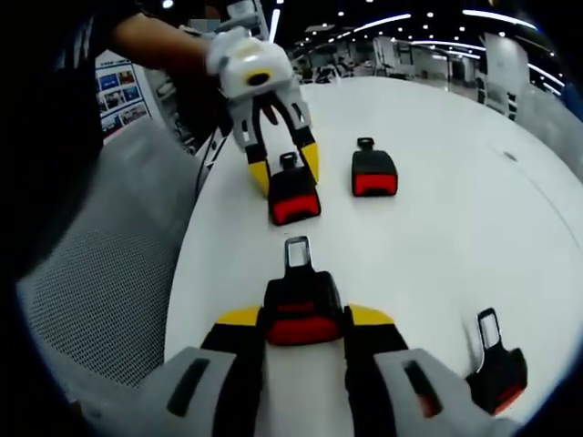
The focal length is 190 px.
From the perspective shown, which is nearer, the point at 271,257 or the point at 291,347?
the point at 291,347

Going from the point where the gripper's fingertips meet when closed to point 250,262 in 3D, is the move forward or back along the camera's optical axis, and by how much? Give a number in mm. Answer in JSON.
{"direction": "forward", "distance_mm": 47}

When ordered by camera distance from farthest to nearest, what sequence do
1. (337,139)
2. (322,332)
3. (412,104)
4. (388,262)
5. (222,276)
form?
1. (412,104)
2. (337,139)
3. (222,276)
4. (388,262)
5. (322,332)

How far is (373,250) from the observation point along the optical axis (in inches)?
5.93

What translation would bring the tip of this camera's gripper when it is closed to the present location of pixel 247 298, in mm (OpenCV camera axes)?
(-46, 1, 21)

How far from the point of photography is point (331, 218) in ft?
0.613

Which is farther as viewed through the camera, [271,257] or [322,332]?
[271,257]

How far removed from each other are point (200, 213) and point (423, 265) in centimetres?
27.5

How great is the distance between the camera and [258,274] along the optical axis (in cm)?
16.1

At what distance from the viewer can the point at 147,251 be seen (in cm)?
18.3

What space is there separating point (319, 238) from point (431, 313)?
11.6cm

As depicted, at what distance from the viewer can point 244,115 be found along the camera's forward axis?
0.640ft

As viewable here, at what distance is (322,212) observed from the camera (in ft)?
0.642

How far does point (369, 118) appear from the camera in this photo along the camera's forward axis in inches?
14.75

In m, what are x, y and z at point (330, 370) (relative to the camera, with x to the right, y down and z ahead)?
(0.020, 0.095, 0.095)

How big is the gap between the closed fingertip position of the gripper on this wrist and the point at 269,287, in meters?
0.030

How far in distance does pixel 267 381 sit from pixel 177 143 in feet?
1.360

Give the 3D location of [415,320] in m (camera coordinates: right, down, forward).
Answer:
(0.081, 0.068, 0.101)

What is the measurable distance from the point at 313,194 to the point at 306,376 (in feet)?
0.500

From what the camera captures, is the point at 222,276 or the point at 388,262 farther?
the point at 222,276

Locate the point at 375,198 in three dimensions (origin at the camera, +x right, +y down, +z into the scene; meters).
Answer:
(0.083, -0.027, 0.193)

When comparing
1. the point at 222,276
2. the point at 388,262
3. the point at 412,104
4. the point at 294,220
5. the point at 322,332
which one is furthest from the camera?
the point at 412,104

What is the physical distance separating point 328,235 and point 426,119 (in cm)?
41.4

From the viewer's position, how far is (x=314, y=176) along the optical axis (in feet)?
0.731

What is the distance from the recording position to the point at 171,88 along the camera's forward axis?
1386mm

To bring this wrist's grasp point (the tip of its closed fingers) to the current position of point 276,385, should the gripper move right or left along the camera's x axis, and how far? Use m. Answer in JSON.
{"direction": "left", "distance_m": 0.018}

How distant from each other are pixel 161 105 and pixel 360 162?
96.25 inches
